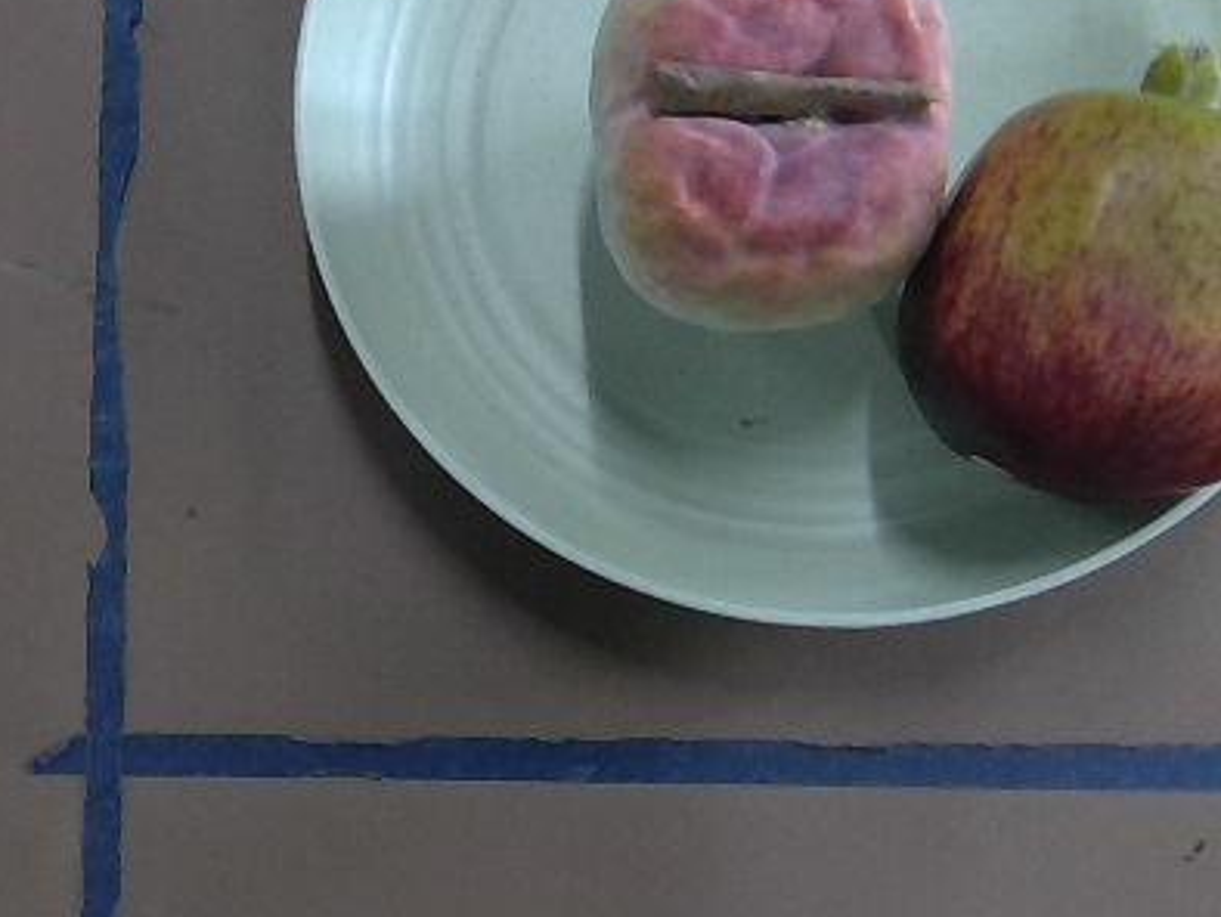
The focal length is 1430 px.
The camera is 0.33 m above the table.
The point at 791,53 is 0.07 m above the table.
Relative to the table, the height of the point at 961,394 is 0.05 m.
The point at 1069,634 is 0.00 m above the table.
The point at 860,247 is 0.06 m above the table.
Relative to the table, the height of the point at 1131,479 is 0.05 m.
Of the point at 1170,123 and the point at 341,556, the point at 341,556 is lower.
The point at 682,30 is 0.07 m above the table.
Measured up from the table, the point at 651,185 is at 0.07 m.
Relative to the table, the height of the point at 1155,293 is 0.07 m.
